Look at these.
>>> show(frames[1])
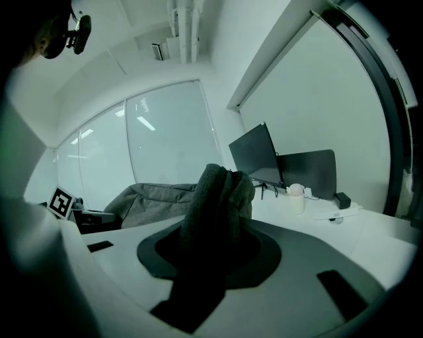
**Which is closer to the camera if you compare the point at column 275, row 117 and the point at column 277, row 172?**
the point at column 277, row 172

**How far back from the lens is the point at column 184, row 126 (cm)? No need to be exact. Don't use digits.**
one hundred sixteen centimetres

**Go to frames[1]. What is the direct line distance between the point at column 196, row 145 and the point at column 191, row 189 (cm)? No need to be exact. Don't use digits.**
ninety-eight centimetres

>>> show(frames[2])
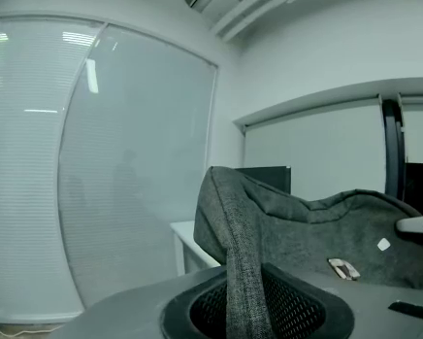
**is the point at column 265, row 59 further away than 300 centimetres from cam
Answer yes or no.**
no

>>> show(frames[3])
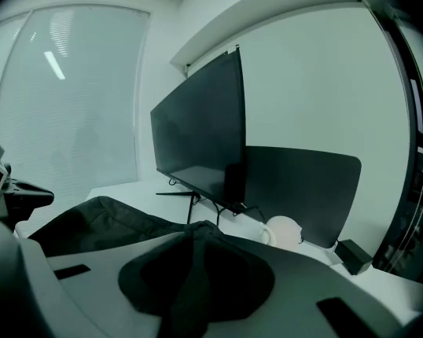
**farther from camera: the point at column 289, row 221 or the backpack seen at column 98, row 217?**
the backpack seen at column 98, row 217

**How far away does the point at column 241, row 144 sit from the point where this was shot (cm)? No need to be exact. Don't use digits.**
twenty-two centimetres

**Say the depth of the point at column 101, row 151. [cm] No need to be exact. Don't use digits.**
sixty centimetres

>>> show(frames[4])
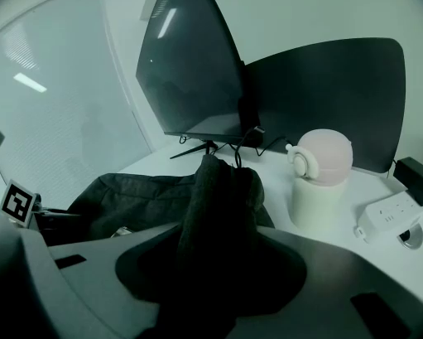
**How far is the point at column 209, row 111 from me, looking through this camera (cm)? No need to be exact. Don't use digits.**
twenty-four centimetres

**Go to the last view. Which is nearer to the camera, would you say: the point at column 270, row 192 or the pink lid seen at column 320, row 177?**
the pink lid seen at column 320, row 177

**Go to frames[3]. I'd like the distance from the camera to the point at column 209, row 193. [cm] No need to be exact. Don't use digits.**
thirty-three centimetres

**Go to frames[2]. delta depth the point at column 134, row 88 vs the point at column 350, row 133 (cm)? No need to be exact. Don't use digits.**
thirty-five centimetres

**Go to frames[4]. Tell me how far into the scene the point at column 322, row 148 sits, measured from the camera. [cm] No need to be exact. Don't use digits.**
nine centimetres

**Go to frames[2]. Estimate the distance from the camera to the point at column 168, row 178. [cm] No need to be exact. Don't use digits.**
one hundred nineteen centimetres

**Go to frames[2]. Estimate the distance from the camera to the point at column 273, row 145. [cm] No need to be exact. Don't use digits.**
one hundred twenty-two centimetres

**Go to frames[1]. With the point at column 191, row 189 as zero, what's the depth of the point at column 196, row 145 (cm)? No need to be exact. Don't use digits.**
ninety-two centimetres

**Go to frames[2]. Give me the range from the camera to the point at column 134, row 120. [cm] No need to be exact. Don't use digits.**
one hundred five centimetres

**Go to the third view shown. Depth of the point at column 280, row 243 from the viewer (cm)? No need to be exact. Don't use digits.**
fifteen centimetres

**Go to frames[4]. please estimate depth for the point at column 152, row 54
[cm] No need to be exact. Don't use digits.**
twenty-five centimetres

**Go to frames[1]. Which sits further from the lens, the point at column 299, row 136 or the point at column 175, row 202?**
the point at column 299, row 136

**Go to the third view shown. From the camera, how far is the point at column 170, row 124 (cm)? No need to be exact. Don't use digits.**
forty-three centimetres

